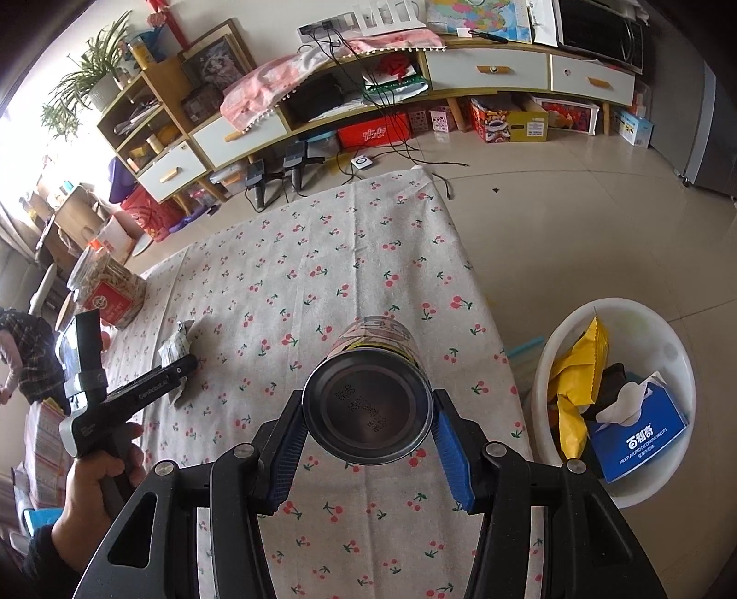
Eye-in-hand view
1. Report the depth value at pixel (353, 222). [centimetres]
roughly 30.4 cm
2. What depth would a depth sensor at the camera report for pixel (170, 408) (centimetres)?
roughly 26.6 cm
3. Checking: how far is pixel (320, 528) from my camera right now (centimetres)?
roughly 17.1 cm
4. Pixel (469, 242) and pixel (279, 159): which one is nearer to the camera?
pixel (469, 242)
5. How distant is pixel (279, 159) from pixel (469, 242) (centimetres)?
roughly 84.2 cm
